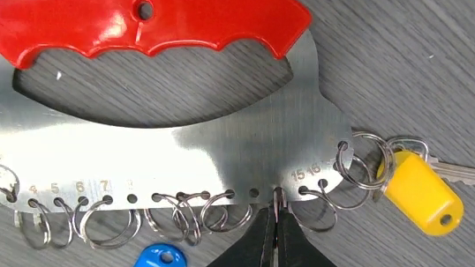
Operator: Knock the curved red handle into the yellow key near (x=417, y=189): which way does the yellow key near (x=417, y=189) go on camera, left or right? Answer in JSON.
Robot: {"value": "right"}
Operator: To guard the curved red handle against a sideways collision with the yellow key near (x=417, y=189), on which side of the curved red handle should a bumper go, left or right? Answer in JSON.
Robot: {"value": "right"}
